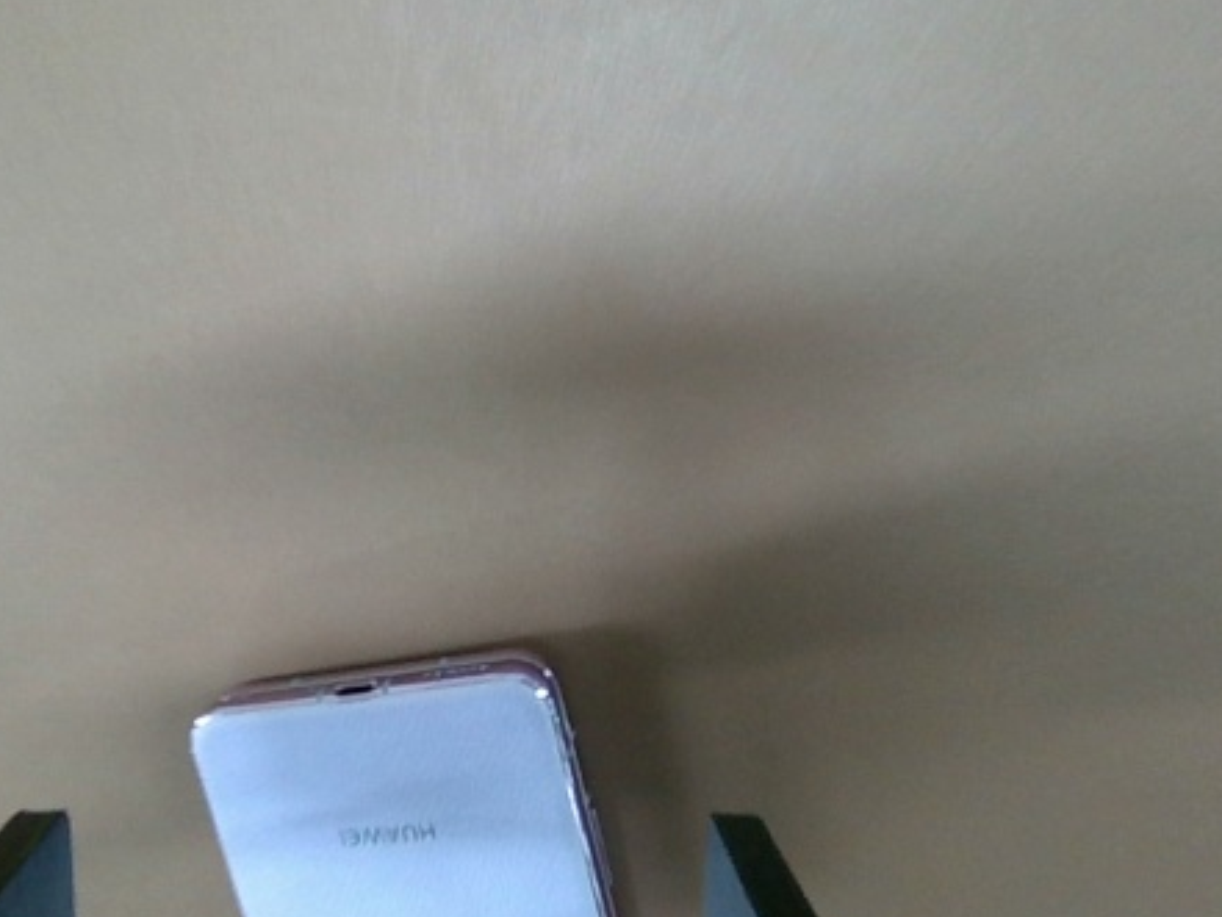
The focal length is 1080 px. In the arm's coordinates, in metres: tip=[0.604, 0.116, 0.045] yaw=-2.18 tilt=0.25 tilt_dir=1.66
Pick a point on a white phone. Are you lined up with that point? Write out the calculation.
White phone: pixel (403, 810)
Spot straight below the gripper: (439, 718)
Gap right in the picture ≈ -0.008 m
Gap up in the picture ≈ -0.020 m
Picture right, in the arm's axes = (cos(yaw), sin(yaw)) = (cos(-2.18), sin(-2.18)) = (-0.572, -0.820)
Picture up, in the arm's axes = (-sin(yaw), cos(yaw)) = (0.820, -0.572)
Move = gap right · picture right + gap up · picture up = -0.008 · (-0.572, -0.820) + (-0.020) · (0.820, -0.572) = (-0.012, 0.018) m
Goal = tip + move = (0.604, 0.116) + (-0.012, 0.018) = (0.592, 0.134) m
Length of the move = √((-0.012)² + 0.018²) = 0.022 m
Lined up (within 0.02 m)? 0.022 ≥ 0.02, so no
